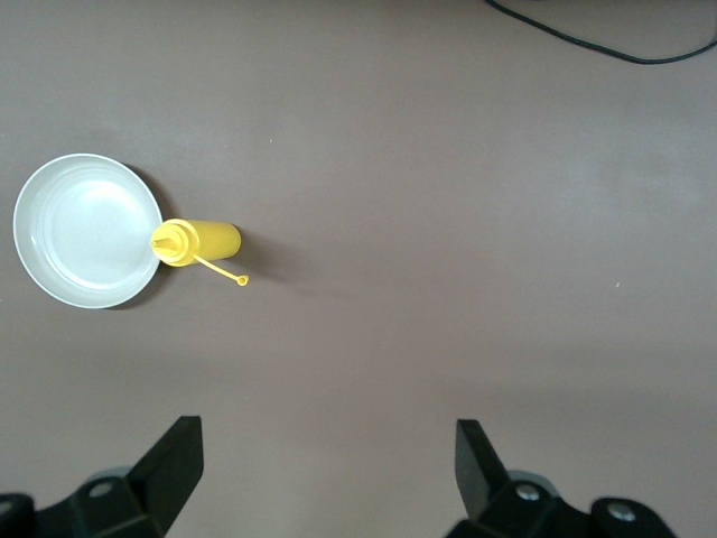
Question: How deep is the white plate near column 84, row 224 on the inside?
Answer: ~1.5 centimetres

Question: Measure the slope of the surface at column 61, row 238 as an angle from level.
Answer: ~3 deg

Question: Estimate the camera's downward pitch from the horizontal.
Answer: ~83 deg

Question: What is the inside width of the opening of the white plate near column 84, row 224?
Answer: ~18.4 centimetres

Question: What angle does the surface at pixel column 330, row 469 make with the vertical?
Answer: ~90 deg

